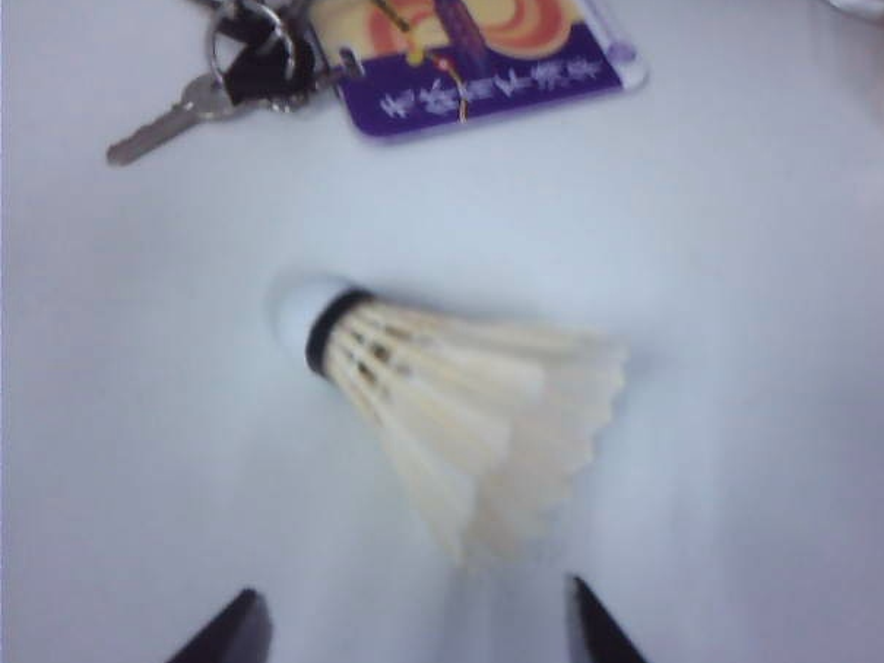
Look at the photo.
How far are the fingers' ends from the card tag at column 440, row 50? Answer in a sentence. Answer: The separation between the fingertips and the card tag at column 440, row 50 measures 19.6 centimeters.
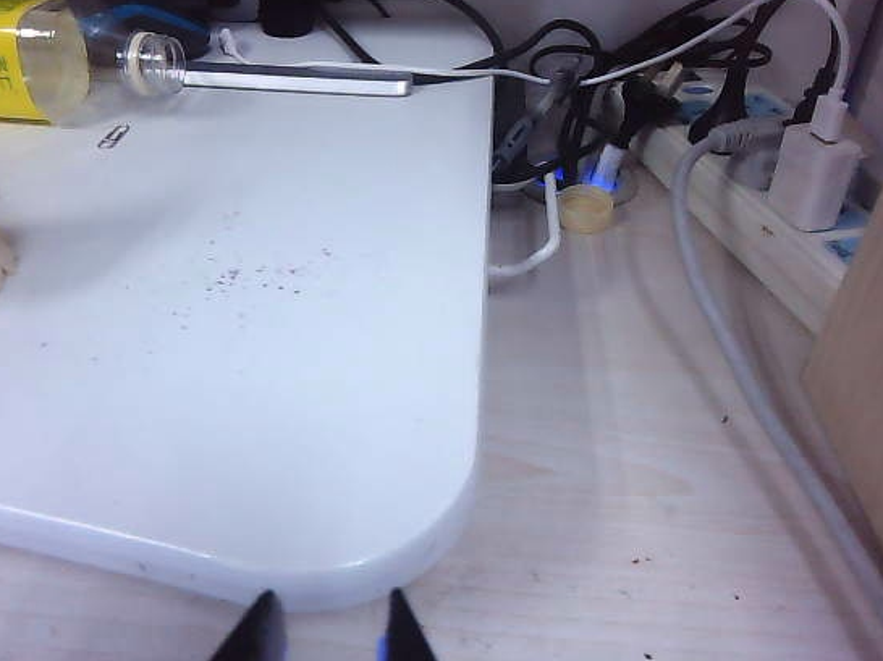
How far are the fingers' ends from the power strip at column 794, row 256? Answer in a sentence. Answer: The separation between the fingertips and the power strip at column 794, row 256 measures 32.2 centimeters.
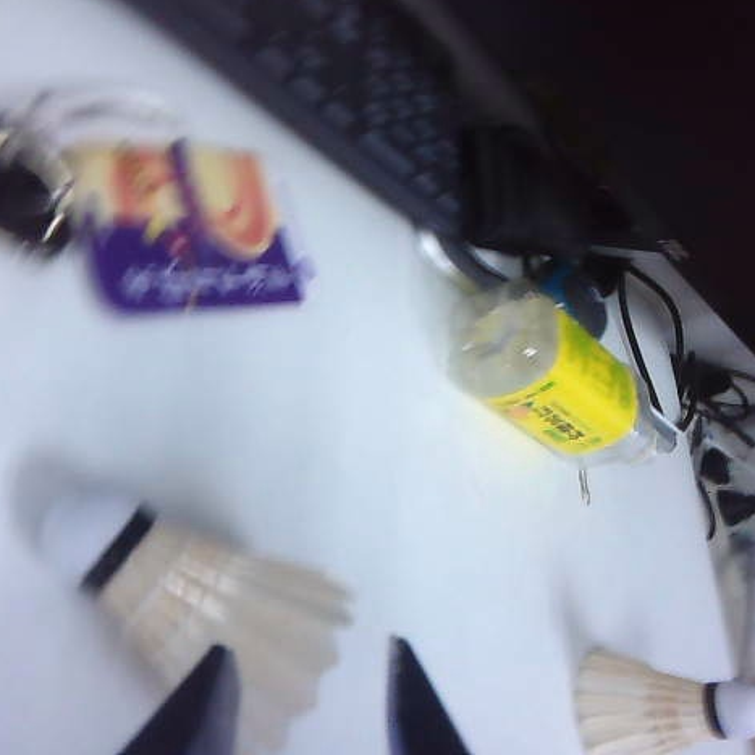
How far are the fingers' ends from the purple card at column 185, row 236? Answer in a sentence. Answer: The separation between the fingertips and the purple card at column 185, row 236 measures 21.1 centimeters.
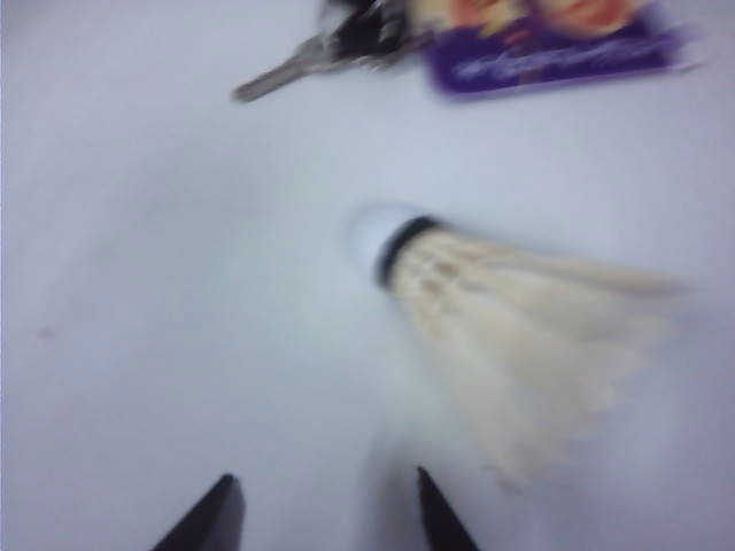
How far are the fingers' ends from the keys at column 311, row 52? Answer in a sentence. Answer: The separation between the fingertips and the keys at column 311, row 52 measures 17.2 centimeters.
